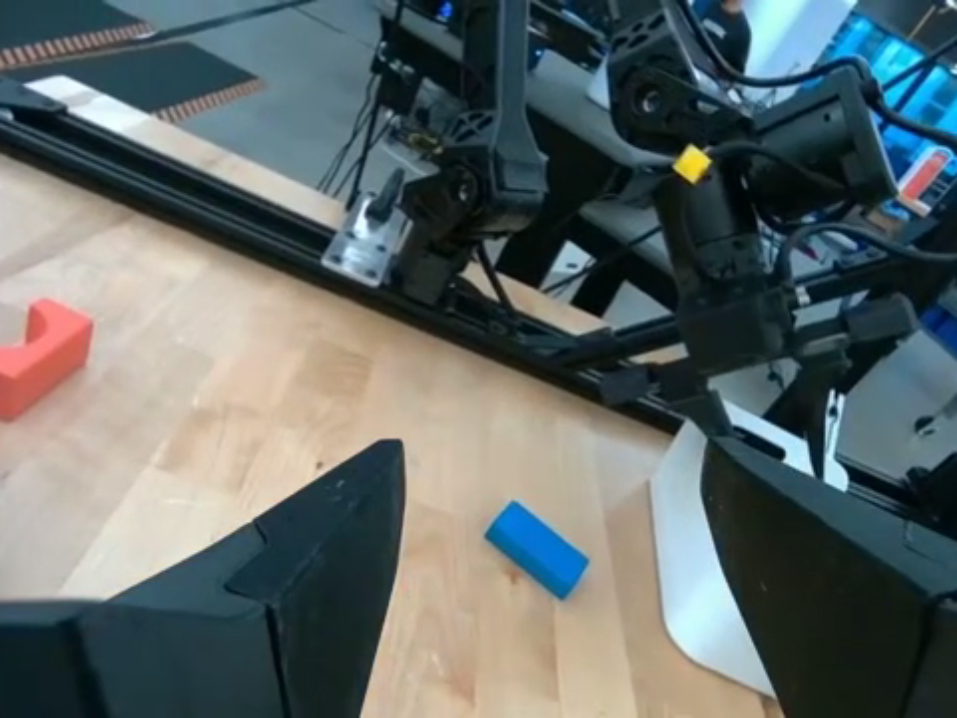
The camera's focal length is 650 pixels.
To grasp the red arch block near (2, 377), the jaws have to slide left.
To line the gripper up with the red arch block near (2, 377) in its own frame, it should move 9.3 inches left and 2.0 inches down.
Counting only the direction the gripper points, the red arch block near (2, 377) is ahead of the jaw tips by 7.0 inches.
